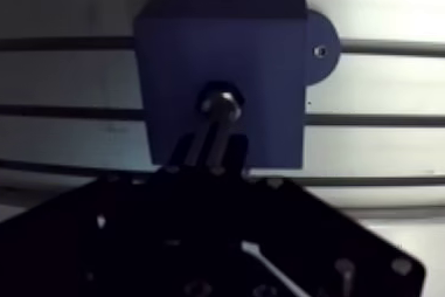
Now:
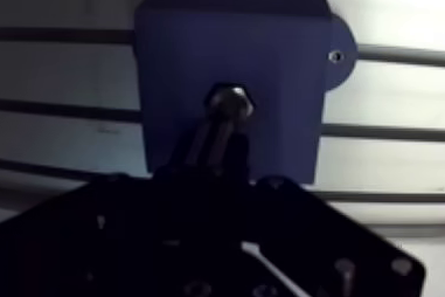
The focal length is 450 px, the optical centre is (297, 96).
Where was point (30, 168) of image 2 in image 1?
[45, 168]
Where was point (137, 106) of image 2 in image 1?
[140, 106]
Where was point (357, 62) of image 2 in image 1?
[341, 56]
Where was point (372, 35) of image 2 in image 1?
[354, 30]
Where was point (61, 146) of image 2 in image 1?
[73, 146]
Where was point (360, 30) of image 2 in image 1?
[343, 26]
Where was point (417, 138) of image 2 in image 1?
[404, 124]
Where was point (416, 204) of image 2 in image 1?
[407, 186]
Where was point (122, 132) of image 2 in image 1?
[127, 130]
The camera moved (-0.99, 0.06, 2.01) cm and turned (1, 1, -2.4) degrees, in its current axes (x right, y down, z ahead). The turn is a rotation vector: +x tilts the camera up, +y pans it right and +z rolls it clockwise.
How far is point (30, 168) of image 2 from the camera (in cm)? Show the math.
Match in image 1: (45, 168)
Lens distortion: too large to triangulate
Depth ≈ 27.6 cm
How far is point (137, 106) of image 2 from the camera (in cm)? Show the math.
Match in image 1: (140, 106)
Lens distortion: too large to triangulate
Depth ≈ 25.2 cm
